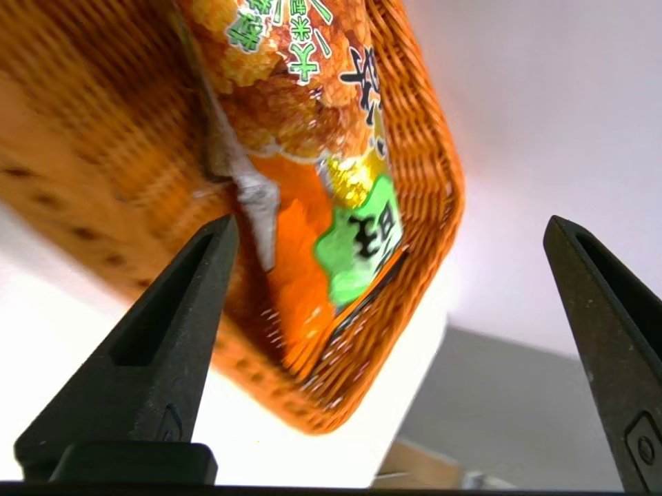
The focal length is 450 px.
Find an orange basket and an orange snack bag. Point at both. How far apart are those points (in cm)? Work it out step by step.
Orange basket: pixel (52, 98), depth ≈ 18.5 cm
Orange snack bag: pixel (284, 54), depth ≈ 17.0 cm
Gap across the image ≈ 10.0 cm
Depth gap = 18.5 − 17.0 = 1.5 cm
Distance = √(gap across the image² + depth gap²) = √(10.0² + 1.5²) = 10.1 cm
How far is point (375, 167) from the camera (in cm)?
20.8
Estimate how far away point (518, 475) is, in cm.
68.8
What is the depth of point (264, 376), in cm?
19.2
